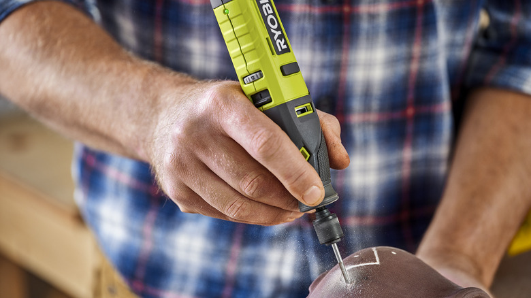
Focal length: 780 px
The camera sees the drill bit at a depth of twenty-four inches.
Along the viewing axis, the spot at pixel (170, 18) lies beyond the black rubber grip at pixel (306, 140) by eleven inches.
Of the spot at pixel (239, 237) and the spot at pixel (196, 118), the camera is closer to the spot at pixel (196, 118).
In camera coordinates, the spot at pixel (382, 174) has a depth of thirty-three inches.
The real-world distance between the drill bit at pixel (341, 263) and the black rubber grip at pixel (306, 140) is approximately four inches.
